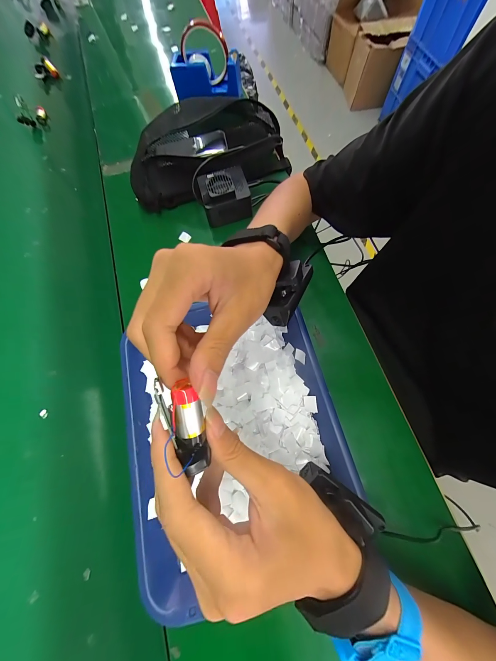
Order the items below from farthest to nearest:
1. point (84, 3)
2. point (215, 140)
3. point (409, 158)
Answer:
point (84, 3) > point (215, 140) > point (409, 158)

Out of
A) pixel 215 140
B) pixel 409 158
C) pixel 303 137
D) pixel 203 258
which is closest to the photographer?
pixel 203 258

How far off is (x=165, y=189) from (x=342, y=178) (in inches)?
11.98

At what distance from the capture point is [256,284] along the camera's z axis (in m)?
0.168

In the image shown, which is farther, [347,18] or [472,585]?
[347,18]

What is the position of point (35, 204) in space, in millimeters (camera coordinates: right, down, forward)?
(-410, -245, 471)

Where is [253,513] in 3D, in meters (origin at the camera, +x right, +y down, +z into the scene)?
(0.003, 0.101, 0.134)

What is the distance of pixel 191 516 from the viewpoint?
110 millimetres

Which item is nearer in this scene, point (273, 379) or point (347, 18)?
point (273, 379)

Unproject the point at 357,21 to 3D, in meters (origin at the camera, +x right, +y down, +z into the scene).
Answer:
(0.691, -1.957, 1.545)

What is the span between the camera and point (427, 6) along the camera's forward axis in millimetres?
1095

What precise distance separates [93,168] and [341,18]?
7.183 ft

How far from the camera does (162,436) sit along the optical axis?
127 millimetres

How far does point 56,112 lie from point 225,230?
2.216 ft

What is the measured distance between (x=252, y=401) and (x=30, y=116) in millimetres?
785

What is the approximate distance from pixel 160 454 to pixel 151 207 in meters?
0.448

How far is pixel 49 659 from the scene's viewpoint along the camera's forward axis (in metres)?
0.272

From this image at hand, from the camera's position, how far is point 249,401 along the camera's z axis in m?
0.325

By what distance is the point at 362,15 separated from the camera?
155.5 centimetres

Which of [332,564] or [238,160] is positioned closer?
[332,564]

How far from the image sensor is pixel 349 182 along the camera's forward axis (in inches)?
10.62

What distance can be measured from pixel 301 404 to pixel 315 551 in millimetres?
181

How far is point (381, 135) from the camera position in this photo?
0.237 metres
